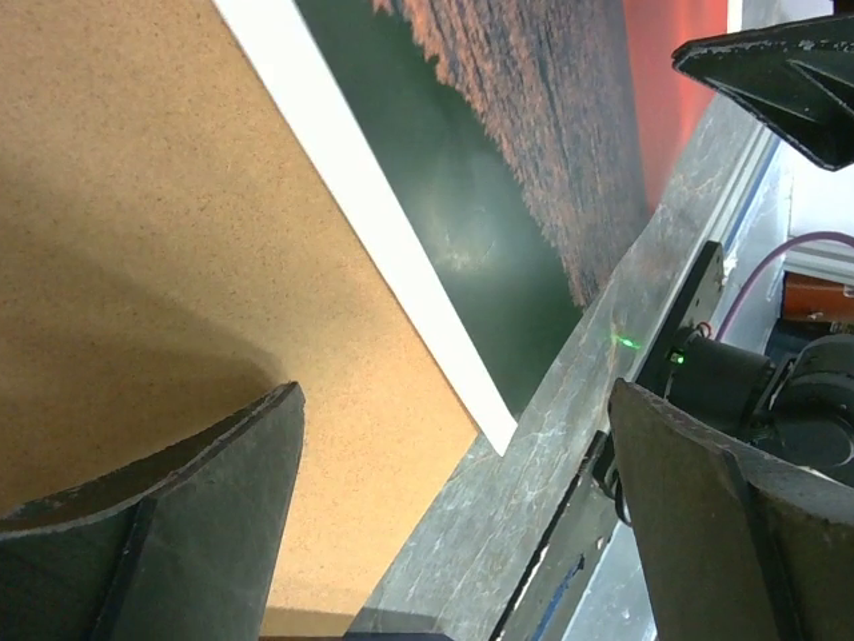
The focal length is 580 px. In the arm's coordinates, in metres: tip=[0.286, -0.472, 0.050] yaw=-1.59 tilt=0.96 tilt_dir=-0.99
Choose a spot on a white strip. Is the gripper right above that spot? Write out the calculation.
White strip: pixel (291, 90)
Where the gripper would land: (360, 353)
Error right in the picture ≈ -0.016 m
Error up in the picture ≈ 0.073 m
Picture right, in the arm's axes = (cos(yaw), sin(yaw)) = (cos(-1.59), sin(-1.59)) = (-0.019, -1.000)
Picture up, in the arm's axes = (-sin(yaw), cos(yaw)) = (1.000, -0.019)
Move = error right × picture right + error up × picture up = -0.016 × (-0.019, -1.000) + 0.073 × (1.000, -0.019) = (0.073, 0.015) m
New position = tip + move = (0.286, -0.472) + (0.073, 0.015) = (0.359, -0.457) m
Length of the move = √(0.073² + 0.015²) = 0.075 m
Lined up (within 0.02 m)? 0.075 ≥ 0.02, so no
